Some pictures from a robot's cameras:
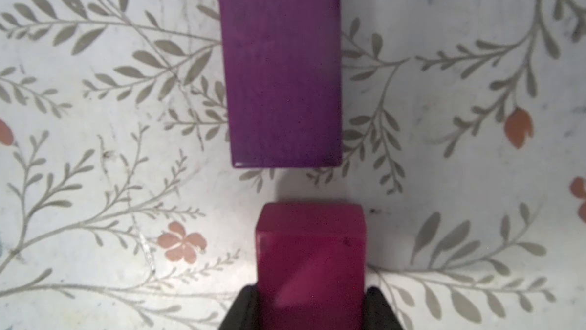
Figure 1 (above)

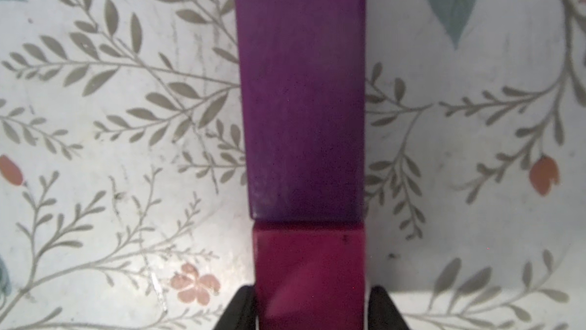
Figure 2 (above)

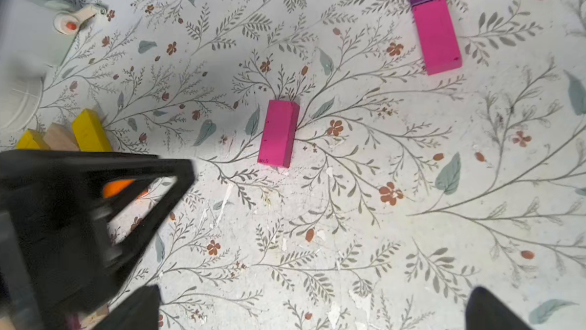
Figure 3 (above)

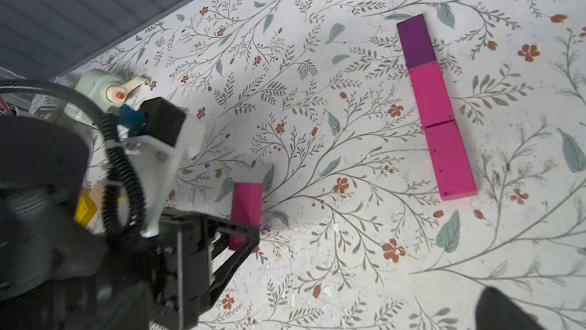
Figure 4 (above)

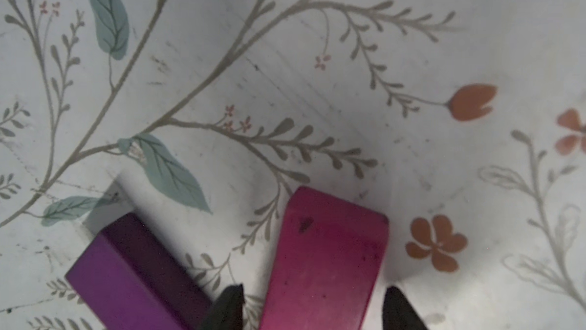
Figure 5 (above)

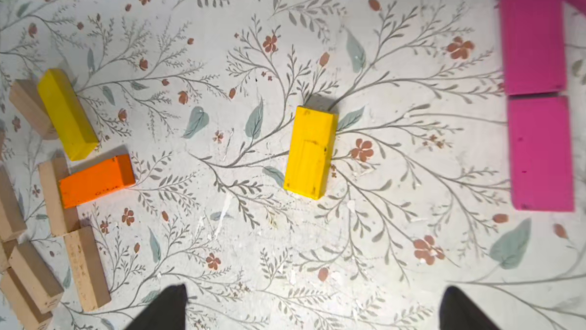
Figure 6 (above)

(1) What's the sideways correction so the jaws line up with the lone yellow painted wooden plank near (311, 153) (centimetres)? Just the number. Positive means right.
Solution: -0.4
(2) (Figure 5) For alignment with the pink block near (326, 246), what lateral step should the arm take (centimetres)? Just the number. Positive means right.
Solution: 0.3
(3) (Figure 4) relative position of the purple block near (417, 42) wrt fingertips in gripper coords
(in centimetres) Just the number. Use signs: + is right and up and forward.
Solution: (10.5, 0.0, 28.0)
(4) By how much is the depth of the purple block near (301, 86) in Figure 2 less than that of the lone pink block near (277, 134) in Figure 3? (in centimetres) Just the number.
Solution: 24.5
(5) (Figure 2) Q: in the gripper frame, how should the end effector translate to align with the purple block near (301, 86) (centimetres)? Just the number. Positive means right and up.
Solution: (-0.4, 6.0)
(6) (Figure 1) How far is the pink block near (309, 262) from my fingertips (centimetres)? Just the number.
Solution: 1.9
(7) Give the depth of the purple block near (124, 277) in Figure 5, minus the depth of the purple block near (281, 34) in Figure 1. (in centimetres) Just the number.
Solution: 3.2
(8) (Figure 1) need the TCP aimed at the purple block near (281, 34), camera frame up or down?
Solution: up
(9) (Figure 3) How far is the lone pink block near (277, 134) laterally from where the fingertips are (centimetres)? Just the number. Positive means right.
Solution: -3.9
